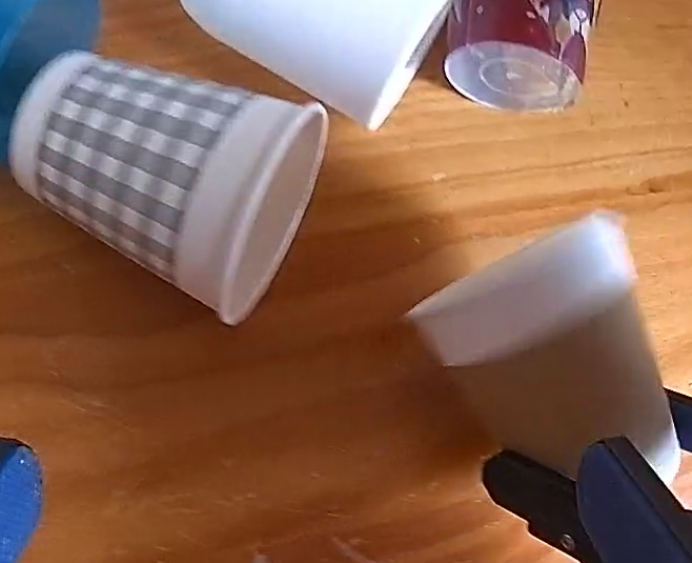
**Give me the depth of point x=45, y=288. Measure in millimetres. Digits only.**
211

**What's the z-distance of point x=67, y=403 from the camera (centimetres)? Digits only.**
20.2

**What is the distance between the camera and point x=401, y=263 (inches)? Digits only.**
9.4

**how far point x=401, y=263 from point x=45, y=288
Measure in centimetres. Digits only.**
13.0

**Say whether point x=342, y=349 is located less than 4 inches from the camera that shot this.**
no

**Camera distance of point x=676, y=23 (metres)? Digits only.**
0.312

